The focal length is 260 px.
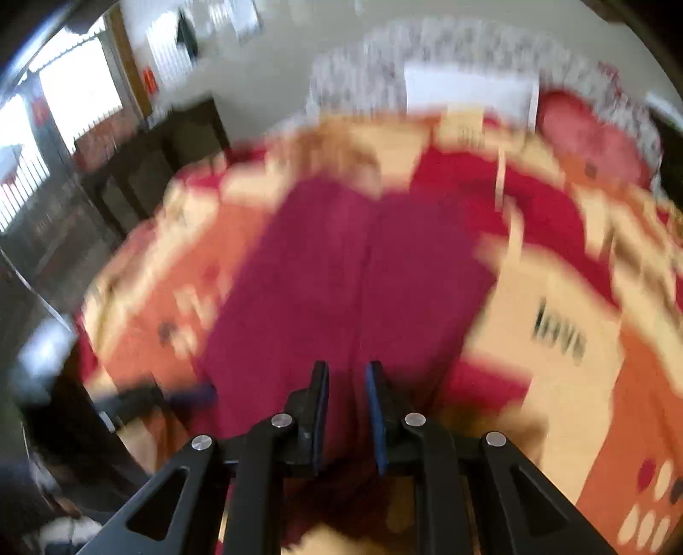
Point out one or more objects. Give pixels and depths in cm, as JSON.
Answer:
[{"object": "maroon garment", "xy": [341, 265], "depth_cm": 20.2}]

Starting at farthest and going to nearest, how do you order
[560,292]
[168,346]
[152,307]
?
[152,307] > [168,346] > [560,292]

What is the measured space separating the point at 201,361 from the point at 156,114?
1971 mm

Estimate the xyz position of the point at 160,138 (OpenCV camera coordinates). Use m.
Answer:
(-1.106, -0.999, 1.076)

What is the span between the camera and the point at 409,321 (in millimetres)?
167

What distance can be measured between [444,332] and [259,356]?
136 millimetres

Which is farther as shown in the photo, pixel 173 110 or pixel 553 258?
pixel 173 110

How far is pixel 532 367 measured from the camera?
15.0 cm

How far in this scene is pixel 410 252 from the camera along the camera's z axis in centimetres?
19.4

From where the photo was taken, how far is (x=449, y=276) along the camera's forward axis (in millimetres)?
177

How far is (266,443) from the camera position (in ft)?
0.209

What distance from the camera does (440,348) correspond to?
6.24 inches

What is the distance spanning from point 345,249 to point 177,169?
8.042 ft

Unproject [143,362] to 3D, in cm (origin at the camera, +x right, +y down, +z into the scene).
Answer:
(-23.3, 7.0, 23.8)

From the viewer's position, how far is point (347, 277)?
196 millimetres

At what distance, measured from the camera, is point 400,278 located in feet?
0.603

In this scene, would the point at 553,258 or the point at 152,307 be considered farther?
the point at 152,307

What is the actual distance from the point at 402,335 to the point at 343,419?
6.4 cm
